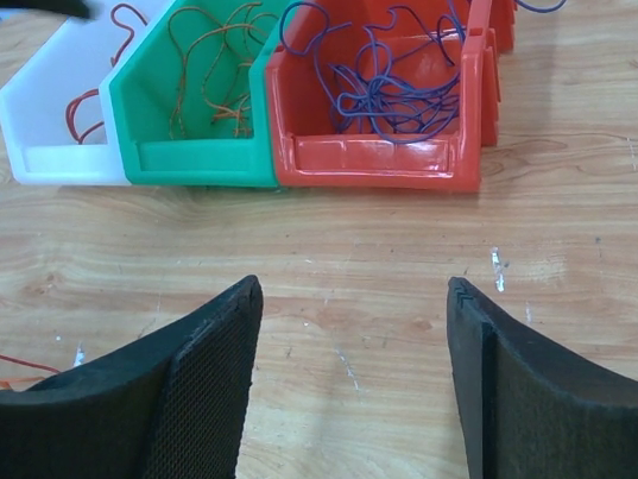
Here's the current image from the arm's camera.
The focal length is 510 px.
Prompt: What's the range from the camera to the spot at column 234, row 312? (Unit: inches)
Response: Around 5 in.

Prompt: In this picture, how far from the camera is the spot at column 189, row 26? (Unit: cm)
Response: About 39 cm from the camera.

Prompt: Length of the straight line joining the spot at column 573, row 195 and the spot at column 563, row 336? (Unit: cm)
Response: Just about 8 cm.

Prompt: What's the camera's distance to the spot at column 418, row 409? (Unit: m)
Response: That's 0.23 m.

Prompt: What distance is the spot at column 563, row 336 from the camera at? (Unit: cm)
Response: 22 cm.

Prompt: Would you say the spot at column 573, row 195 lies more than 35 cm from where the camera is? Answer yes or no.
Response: no

